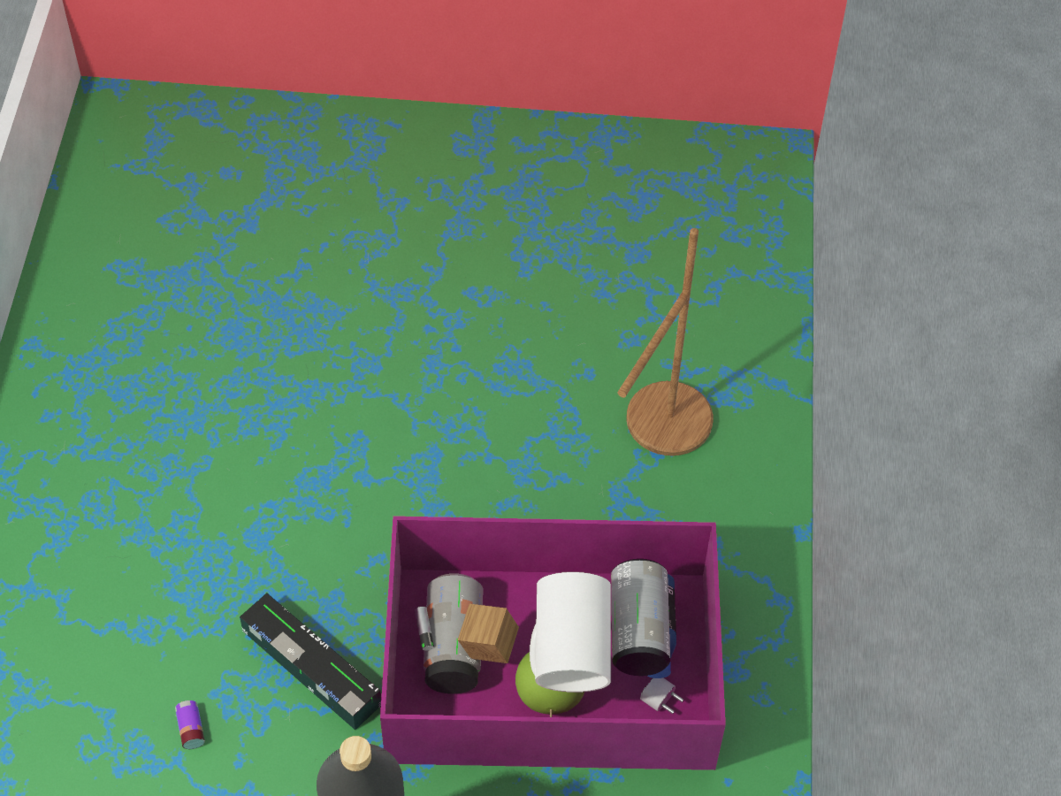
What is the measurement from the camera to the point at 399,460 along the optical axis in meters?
2.464

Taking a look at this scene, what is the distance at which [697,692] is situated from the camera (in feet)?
7.482

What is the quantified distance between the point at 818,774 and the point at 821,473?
21.96 inches

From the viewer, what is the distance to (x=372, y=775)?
6.297 feet

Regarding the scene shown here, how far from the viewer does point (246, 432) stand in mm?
2484

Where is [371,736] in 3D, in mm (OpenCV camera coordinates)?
(-184, 392, 2245)

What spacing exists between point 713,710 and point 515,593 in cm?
29.5

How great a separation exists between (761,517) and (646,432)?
18.5cm

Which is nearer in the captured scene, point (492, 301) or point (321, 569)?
point (321, 569)

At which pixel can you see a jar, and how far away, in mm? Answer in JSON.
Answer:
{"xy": [446, 630], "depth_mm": 2248}

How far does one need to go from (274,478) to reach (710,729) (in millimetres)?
660

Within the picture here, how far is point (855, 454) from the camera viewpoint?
335.2cm

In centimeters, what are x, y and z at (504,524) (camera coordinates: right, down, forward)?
(-3.1, 14.8, 227.7)

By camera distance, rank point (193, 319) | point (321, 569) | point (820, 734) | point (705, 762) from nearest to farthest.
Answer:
point (705, 762), point (321, 569), point (193, 319), point (820, 734)

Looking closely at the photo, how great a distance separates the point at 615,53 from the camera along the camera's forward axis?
2.709 metres

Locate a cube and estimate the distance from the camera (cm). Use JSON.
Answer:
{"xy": [488, 633], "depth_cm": 219.3}

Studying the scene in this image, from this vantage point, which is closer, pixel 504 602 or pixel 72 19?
pixel 504 602

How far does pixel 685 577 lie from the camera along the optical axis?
7.770 ft

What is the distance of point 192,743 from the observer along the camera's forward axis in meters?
2.220
